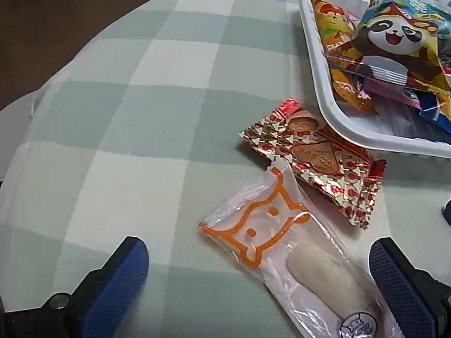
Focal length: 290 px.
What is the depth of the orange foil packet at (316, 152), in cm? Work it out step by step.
True size ≈ 7.8 cm
Edge pixels: (268, 116), (375, 197)
Size in the image = √((375 − 268)² + (197 − 116)²) = 134 px
Distance = focal length × true size ÷ size in the image = 290 × 7.8 ÷ 134 = 16.9 cm
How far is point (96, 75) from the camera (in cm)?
18.7
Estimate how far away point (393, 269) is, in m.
0.091
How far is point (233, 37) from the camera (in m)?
0.230
